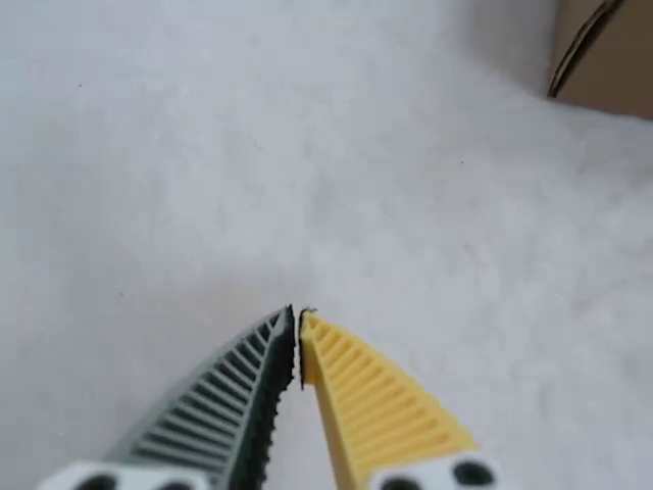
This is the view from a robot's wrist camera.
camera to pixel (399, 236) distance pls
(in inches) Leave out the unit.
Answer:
6.3
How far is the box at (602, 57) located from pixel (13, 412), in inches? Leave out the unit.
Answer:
8.9
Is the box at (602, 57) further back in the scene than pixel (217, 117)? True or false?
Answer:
False.
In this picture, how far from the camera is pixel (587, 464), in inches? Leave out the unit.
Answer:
5.4
